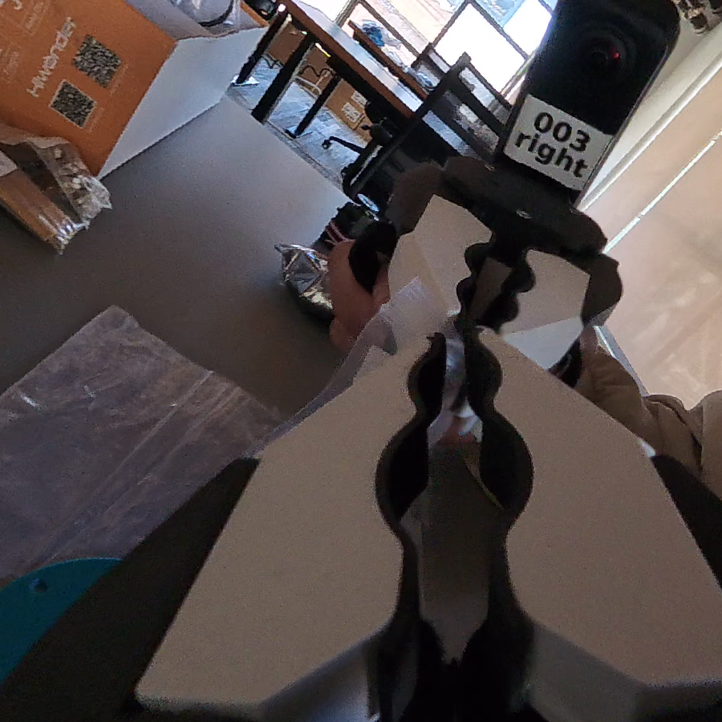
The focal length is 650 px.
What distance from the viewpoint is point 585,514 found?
0.081m

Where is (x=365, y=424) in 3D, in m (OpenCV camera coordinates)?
(0.002, 0.011, 0.102)

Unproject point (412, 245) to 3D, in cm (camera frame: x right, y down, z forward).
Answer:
(1.8, -3.4, 20.1)

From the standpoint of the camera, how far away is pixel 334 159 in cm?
452.1

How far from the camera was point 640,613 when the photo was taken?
6.7 centimetres

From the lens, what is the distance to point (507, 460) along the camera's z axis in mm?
99

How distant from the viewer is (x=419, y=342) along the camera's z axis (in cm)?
12.6

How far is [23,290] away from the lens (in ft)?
0.900

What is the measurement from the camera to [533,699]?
2.71 inches

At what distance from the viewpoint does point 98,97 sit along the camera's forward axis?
34.7 cm

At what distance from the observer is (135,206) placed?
0.387 metres
